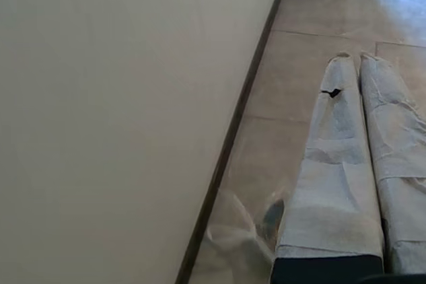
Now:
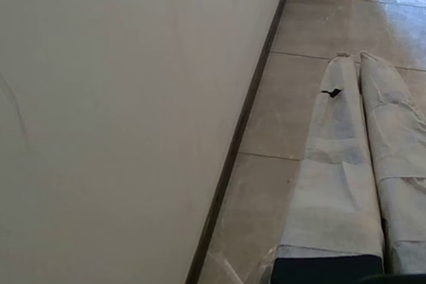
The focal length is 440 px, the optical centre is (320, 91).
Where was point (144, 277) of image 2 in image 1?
[165, 199]
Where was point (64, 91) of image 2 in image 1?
[112, 12]
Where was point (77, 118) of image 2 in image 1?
[120, 37]
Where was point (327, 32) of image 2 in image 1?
[324, 13]
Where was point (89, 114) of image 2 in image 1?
[128, 37]
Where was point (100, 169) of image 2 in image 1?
[135, 88]
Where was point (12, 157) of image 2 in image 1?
[77, 52]
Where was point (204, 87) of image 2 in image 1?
[214, 44]
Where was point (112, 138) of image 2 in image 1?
[144, 64]
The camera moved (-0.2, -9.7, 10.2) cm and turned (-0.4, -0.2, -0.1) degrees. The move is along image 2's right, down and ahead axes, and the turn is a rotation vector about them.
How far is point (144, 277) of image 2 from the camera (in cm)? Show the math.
In image 1: (165, 199)
Lens distortion: small
With the camera's turn undone = (165, 199) rotated by (0.4, 0.2, 0.1) degrees = (167, 195)
Parallax in y = 195 - 277 = -82 px
Pixels from centre = 195 - 91 = 104 px
Depth = (focal length · move down - pixels from centre · move ahead) / parallax = (440 · (-9.7) - 104 · 10.2) / (-82) = (-4268 - 1060.8) / (-82) = -5328.8 / (-82) = 65.0 cm
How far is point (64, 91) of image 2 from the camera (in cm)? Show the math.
In image 1: (112, 12)
Lens distortion: small
With the camera's turn undone = (112, 12) rotated by (0.4, 0.2, 0.1) degrees = (114, 9)
Parallax in y = 9 - 91 = -82 px
Pixels from centre = 9 - 91 = -82 px
Depth = (focal length · move down - pixels from centre · move ahead) / parallax = (440 · (-9.7) - (-82) · 10.2) / (-82) = (-4268 - (-836.4)) / (-82) = -3431.6 / (-82) = 41.8 cm
